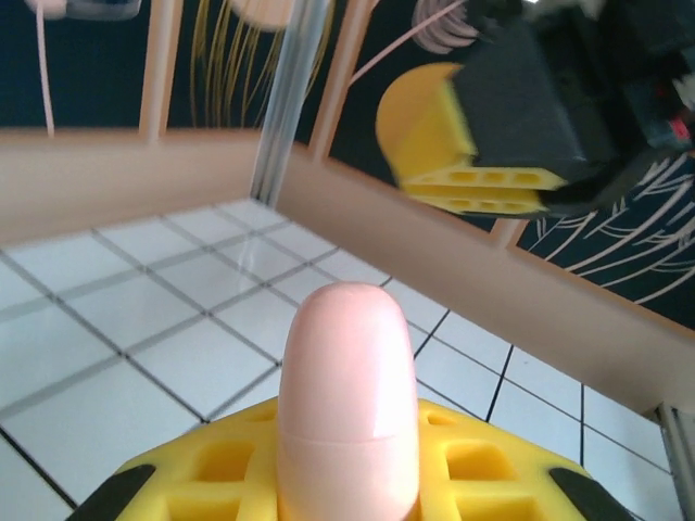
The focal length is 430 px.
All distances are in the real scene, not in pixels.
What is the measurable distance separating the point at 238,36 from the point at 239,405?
20.44 inches

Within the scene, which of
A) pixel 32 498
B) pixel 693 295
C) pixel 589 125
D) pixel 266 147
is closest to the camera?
pixel 589 125

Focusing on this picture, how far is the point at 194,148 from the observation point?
0.649 m

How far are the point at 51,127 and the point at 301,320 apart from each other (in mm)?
527

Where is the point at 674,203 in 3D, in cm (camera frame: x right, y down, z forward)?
(41.7, -7.5, 53.8)

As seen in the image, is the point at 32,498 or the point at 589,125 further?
the point at 32,498

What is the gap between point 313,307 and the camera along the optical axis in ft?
0.219

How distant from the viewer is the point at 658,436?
521mm

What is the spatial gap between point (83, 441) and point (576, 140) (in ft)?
1.135

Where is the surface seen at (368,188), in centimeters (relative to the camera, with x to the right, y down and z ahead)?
(4.0, -12.7, 73.5)

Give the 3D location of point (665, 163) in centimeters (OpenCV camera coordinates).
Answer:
(40.1, -12.5, 53.3)

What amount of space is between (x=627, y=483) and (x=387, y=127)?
0.560m

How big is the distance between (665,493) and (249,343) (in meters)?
0.453

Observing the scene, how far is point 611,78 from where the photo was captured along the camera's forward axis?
147 millimetres

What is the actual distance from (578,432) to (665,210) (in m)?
0.305

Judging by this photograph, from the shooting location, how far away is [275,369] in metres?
0.411

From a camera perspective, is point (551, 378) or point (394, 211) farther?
point (394, 211)

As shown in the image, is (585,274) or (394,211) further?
(394,211)

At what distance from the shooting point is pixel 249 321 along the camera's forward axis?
47.0cm

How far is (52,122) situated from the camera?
0.459 m

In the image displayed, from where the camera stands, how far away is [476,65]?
0.156 meters

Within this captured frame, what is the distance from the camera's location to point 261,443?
6.8 centimetres

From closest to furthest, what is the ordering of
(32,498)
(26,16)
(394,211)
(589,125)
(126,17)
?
1. (589,125)
2. (32,498)
3. (26,16)
4. (126,17)
5. (394,211)
